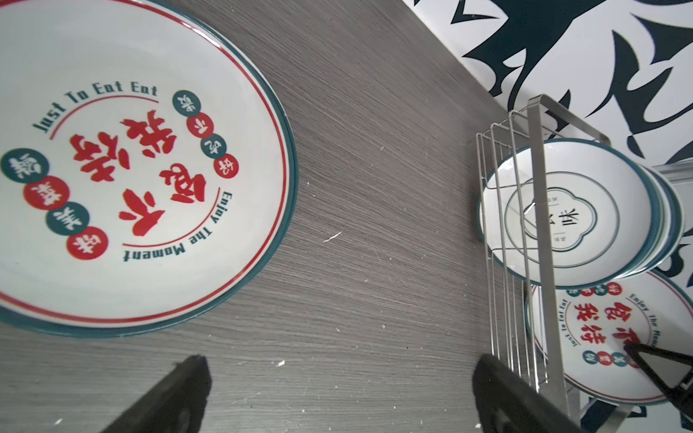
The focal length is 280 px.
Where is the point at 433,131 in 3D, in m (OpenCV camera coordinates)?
(0.123, -0.113, 0.402)

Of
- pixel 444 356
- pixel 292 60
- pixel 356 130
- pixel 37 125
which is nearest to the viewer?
pixel 37 125

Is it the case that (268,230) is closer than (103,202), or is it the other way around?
(103,202)

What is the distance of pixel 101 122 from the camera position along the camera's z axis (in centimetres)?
17.0

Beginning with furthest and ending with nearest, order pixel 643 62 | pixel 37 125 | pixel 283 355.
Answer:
pixel 643 62 → pixel 283 355 → pixel 37 125

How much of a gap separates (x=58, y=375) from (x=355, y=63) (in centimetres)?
35.7

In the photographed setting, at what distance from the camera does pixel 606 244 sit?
1.140ft

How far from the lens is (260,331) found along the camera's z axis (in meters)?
0.237

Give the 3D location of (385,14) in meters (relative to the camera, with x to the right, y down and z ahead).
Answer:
(0.051, -0.249, 0.367)

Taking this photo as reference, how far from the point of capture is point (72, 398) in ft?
0.549

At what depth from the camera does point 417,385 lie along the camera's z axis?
0.336m

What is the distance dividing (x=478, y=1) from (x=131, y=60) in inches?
17.75

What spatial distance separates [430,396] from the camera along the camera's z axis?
34.6cm

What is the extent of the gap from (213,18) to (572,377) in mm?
647

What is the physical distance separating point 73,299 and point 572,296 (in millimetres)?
585

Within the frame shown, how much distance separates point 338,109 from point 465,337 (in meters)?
0.333

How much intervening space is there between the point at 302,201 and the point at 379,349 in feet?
0.568

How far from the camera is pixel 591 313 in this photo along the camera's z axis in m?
0.435

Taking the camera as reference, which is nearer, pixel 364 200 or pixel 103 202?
pixel 103 202

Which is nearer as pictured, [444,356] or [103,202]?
[103,202]

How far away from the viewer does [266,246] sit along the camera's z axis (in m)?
0.211

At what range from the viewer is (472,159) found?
0.455 m

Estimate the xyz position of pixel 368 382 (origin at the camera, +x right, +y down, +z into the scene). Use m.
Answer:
(0.023, 0.163, 0.296)
